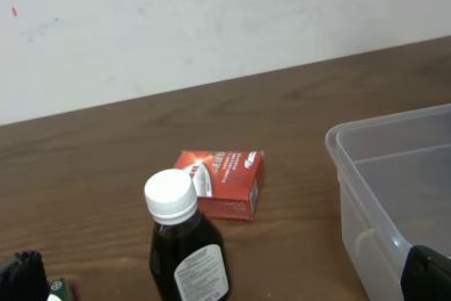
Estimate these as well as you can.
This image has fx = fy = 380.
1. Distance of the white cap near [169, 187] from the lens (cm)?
22.1 cm
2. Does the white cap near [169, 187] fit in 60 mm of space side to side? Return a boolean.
true
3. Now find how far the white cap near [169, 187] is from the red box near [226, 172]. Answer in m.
0.134 m
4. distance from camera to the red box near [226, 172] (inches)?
13.8 in
